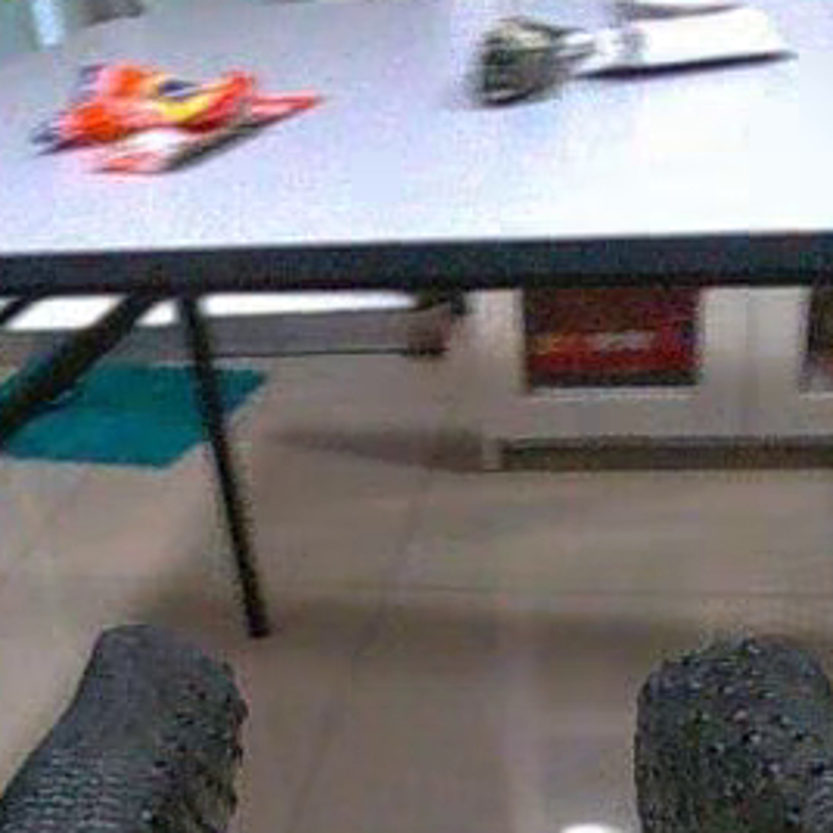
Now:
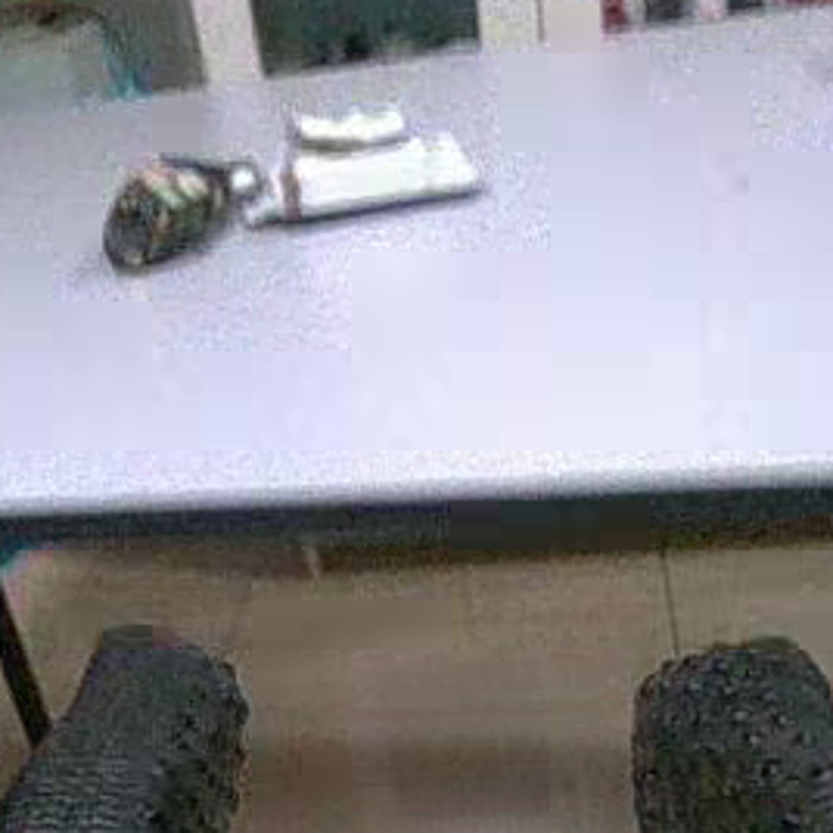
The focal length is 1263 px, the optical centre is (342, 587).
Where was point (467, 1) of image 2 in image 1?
out of view
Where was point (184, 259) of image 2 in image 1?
[533, 99]
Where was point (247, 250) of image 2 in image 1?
[584, 94]
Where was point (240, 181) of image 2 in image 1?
[575, 42]
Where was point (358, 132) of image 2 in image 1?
[689, 1]
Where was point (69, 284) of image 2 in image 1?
[434, 115]
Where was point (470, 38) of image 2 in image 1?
out of view
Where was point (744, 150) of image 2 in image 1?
out of view
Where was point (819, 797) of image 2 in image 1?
on the gripper
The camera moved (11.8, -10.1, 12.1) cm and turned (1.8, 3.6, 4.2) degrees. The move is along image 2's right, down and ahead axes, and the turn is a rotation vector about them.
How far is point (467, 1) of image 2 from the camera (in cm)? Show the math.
Same point in image 1: out of view, so can't triangulate
Depth ≈ 125.6 cm
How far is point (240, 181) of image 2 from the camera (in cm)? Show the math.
Same point in image 1: (575, 42)
Lens distortion: small
Corrected for the turn = (575, 42) rotated by (-1.8, -3.6, -4.2) degrees = (453, 80)
Shift in x = 453 − 240 = 213 px
Pixels from centre = 453 − 342 = 111 px
Depth = (focal length × move right − pixels from centre × move ahead) ÷ shift = (1263 × 11.8 − 111 × 12.1) ÷ 213 = (14903.4 − 1343.1) ÷ 213 = 13560.3 ÷ 213 = 63.7 cm
